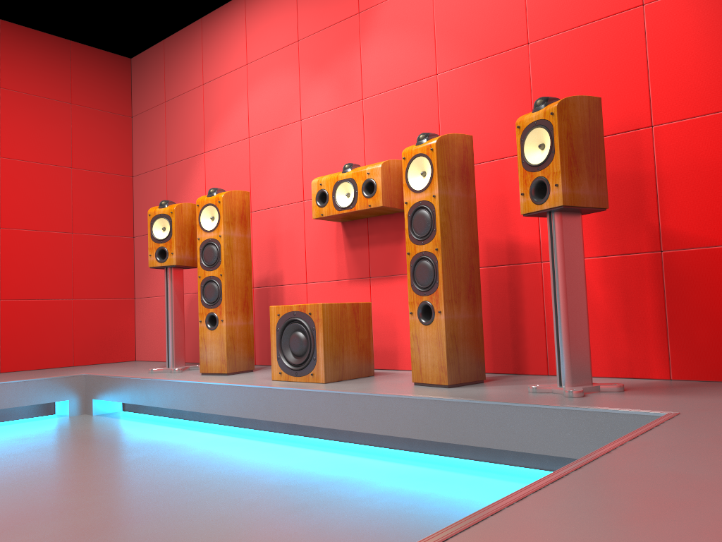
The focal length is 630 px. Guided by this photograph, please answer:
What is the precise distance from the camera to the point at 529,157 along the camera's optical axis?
7.42 feet

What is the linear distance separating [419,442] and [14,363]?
128 inches

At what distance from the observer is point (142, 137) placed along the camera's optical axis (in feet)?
16.6

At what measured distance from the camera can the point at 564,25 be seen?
274 cm

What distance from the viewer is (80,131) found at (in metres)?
4.83

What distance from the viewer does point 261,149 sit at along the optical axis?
4066mm

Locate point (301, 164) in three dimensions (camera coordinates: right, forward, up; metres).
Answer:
(-0.36, 3.82, 0.65)

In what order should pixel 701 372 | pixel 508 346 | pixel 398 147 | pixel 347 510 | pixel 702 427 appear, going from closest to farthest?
pixel 702 427 → pixel 347 510 → pixel 701 372 → pixel 508 346 → pixel 398 147

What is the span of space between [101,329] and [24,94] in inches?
71.5

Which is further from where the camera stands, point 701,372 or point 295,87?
point 295,87

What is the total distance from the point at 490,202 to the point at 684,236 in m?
0.86

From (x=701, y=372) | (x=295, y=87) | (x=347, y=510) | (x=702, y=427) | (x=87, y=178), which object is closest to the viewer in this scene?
(x=702, y=427)

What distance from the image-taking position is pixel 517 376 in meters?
2.77

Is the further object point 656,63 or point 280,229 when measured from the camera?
point 280,229

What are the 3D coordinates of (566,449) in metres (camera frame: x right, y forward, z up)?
(0.62, 1.88, -0.53)

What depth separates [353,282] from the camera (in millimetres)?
3513

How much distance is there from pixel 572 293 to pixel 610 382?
1.54 feet

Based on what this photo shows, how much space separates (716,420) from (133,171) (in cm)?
465

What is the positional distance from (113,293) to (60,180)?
944mm

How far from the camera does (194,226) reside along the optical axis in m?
3.98

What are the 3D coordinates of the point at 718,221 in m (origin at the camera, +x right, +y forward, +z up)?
(1.33, 2.33, 0.19)

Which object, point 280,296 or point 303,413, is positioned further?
point 280,296

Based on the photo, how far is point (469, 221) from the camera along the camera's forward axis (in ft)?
8.53
